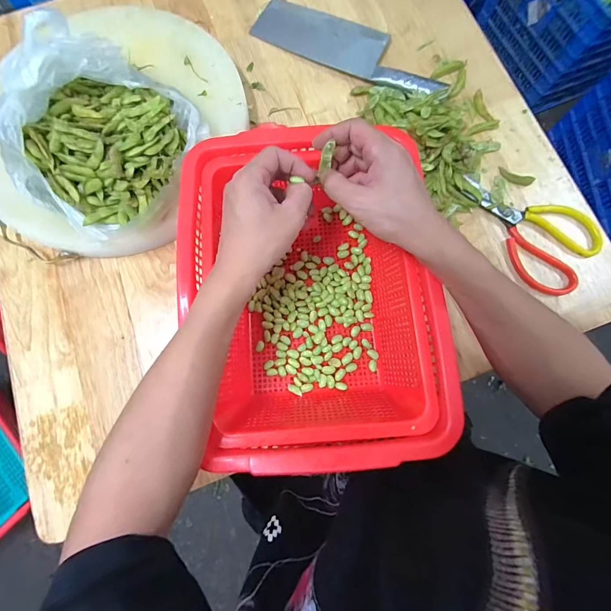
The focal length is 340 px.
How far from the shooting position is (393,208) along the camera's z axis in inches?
11.19

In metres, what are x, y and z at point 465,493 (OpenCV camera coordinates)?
(0.137, 0.158, 0.307)

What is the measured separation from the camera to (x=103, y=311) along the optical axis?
1.408ft

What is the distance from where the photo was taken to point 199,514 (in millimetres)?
1105

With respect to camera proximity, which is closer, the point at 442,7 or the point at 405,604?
the point at 405,604

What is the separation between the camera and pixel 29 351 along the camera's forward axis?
0.424 metres

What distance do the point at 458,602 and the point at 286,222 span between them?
277 millimetres

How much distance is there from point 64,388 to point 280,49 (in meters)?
0.568

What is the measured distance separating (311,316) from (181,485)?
0.711ft

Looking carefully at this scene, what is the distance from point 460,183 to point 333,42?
0.296 metres

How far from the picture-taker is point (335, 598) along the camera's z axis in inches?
9.00

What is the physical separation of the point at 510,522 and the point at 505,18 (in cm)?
168.9

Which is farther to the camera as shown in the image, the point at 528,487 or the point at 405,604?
the point at 528,487

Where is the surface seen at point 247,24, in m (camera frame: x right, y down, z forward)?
(-0.092, -0.449, 0.495)

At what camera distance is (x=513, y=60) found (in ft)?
4.168

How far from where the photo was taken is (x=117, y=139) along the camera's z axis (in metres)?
0.382

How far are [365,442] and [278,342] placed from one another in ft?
0.483

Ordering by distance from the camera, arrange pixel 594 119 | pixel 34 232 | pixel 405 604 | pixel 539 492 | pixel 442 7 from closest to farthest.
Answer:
1. pixel 405 604
2. pixel 539 492
3. pixel 34 232
4. pixel 442 7
5. pixel 594 119

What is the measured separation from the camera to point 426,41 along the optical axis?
49.6 centimetres

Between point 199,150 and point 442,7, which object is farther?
point 442,7

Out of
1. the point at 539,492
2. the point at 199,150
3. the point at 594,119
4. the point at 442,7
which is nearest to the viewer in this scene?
the point at 539,492

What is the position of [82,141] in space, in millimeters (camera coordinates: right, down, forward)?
(-261, -193, 371)

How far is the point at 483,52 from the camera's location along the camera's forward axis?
492mm
